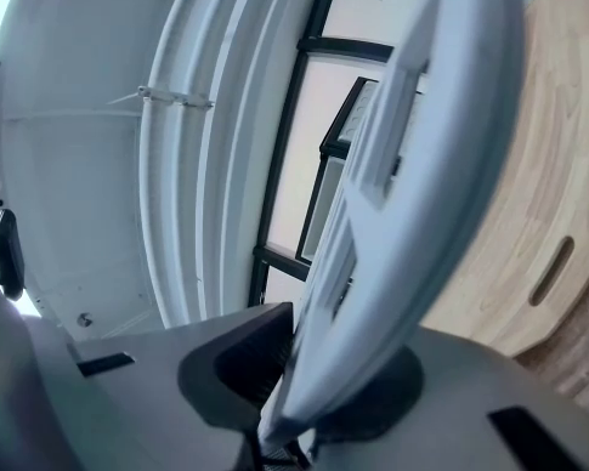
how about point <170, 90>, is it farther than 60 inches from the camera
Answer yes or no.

No.

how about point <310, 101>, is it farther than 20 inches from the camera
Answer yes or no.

Yes.

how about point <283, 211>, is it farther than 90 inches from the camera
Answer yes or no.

No.

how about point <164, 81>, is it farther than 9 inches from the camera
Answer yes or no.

Yes.

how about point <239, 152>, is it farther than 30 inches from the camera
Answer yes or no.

Yes.

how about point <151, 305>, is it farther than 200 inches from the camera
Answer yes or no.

No.

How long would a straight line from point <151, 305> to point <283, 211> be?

The Euclidean distance from point <151, 305> to point <283, 211> measures 103.0 inches.

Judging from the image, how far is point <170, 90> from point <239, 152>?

The estimated distance from point <239, 152> to point <170, 90> is 20.8 inches.

